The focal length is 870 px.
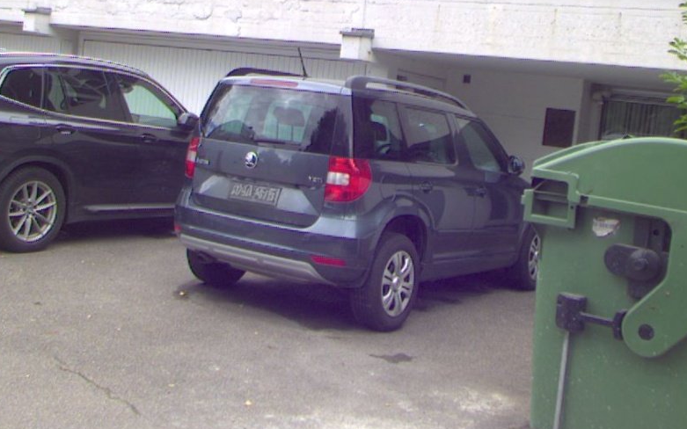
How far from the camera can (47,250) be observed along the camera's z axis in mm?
7461

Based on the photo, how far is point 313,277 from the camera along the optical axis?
224 inches

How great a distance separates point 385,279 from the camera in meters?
5.87

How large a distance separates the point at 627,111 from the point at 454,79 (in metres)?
2.29

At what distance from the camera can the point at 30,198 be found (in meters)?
7.23

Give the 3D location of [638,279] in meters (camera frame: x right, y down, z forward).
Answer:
(1.04, 0.22, 3.11)

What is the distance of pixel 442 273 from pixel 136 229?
3.91m

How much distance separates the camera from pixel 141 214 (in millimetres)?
8420

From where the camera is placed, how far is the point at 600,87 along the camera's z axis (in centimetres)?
1121

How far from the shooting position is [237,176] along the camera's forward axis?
5.99 meters

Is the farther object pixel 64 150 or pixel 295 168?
pixel 64 150

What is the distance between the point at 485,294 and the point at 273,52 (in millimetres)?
4875

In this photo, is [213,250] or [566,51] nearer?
[213,250]

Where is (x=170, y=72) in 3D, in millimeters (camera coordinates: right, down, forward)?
(-2462, -1931, 12122)

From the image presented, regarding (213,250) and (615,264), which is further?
(213,250)

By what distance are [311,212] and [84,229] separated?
394 cm

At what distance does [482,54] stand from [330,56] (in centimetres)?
233

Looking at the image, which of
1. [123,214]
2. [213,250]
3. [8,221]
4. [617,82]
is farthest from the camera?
[617,82]

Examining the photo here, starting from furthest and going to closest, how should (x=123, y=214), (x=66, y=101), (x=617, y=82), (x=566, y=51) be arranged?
1. (x=617, y=82)
2. (x=566, y=51)
3. (x=123, y=214)
4. (x=66, y=101)

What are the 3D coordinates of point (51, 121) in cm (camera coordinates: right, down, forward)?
(-249, -77, 733)

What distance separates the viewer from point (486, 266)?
728 centimetres

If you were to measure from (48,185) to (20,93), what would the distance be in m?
1.81

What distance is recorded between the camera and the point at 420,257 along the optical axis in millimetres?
6338
